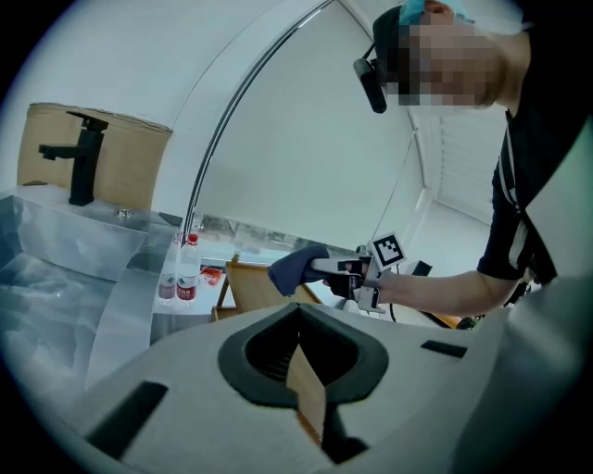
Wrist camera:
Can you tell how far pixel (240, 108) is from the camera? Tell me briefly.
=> Pixel (240, 108) has a depth from the camera of 43.9 cm.
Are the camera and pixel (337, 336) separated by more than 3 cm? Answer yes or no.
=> Yes.
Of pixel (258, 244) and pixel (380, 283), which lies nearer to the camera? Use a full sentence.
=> Between pixel (258, 244) and pixel (380, 283), the one closer to the camera is pixel (380, 283).
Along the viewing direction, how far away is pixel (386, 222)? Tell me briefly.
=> The picture puts pixel (386, 222) at a depth of 169.9 cm.
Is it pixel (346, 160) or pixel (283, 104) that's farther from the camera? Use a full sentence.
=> When pixel (346, 160) and pixel (283, 104) are compared by camera distance, the farther is pixel (346, 160).
